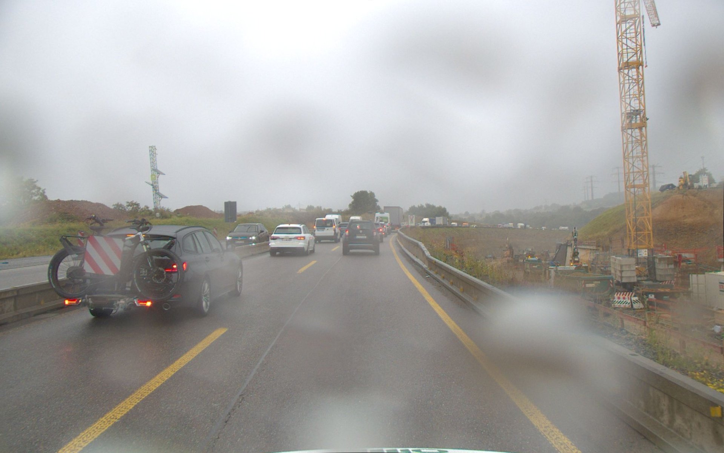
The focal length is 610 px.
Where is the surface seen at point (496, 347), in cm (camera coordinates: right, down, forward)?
(165, 154, 785)

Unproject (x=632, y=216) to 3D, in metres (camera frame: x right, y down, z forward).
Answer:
(22.68, -0.55, 52.17)

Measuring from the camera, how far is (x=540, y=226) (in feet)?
26.3

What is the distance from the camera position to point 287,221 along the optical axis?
1067 inches

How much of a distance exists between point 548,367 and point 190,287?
4.82m

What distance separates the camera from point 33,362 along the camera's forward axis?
7512 millimetres

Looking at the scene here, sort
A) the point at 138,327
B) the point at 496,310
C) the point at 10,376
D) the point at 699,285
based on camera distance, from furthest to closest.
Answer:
the point at 699,285 → the point at 496,310 → the point at 138,327 → the point at 10,376

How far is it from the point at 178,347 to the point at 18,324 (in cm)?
193

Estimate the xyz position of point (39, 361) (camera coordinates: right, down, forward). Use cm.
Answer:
(-406, 163, 752)

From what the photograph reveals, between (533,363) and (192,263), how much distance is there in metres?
4.77

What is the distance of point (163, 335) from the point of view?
8.44 meters

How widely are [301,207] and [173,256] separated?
60.9ft

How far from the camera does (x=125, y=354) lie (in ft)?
25.7

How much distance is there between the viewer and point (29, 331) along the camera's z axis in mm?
7610

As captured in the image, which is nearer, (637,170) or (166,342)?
(166,342)

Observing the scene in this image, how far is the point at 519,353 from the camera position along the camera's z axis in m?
7.77

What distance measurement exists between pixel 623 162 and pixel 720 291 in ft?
44.4

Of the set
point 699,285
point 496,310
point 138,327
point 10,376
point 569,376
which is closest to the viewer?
point 569,376

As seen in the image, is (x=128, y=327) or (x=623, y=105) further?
(x=623, y=105)

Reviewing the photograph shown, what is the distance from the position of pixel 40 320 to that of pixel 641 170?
53.9 metres

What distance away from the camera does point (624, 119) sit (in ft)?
173

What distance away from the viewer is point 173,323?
27.8 feet

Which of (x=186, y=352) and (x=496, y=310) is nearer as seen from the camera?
(x=186, y=352)
